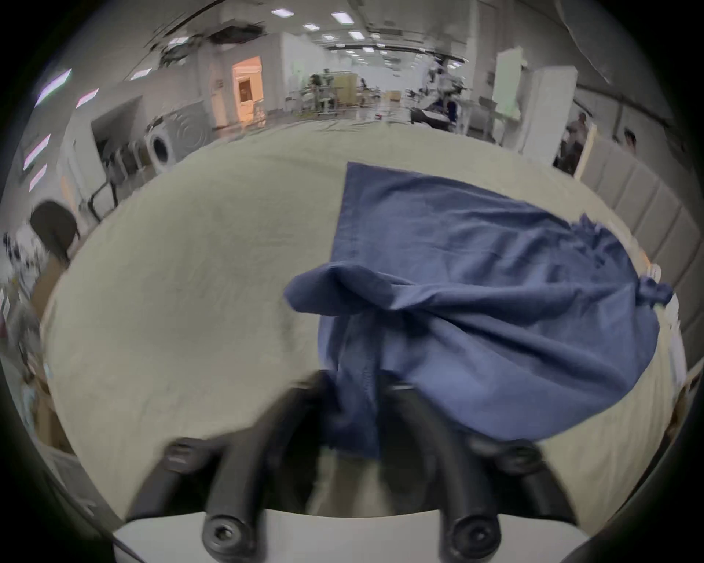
How far away does pixel (503, 181) sit from the point where this was shot, in inches?
=> 12.3
Is pixel (429, 367) farther from the camera than pixel (348, 449), or is it the other way around?
=> pixel (429, 367)
Calculate the distance from pixel (489, 257) to pixel (373, 124). [inches]
=> 26.9
